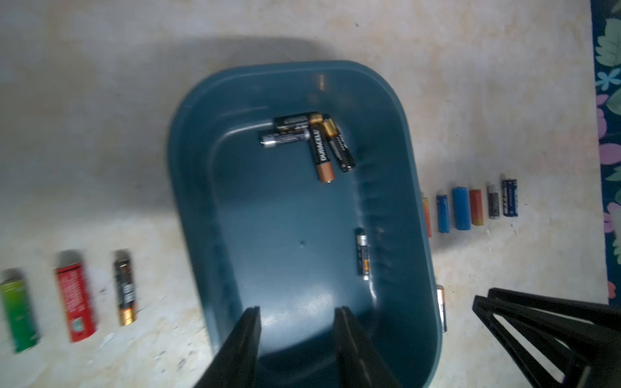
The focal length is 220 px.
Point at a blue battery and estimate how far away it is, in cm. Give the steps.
Position in the image: (460, 191)
Edge pixels: (459, 186), (463, 230)
Apparent size = sqrt((463 - 459)**2 + (230 - 186)**2) = 44 px
Physical size ~ 4.9 cm
Depth = focal length * physical size / apparent size = 220 * 4.9 / 44 = 24.5 cm
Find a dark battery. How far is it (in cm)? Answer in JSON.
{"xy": [126, 290], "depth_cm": 15.2}
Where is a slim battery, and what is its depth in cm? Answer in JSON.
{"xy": [318, 144], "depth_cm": 19.7}
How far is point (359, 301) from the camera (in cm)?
22.1
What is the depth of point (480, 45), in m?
0.288
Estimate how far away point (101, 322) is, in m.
0.155
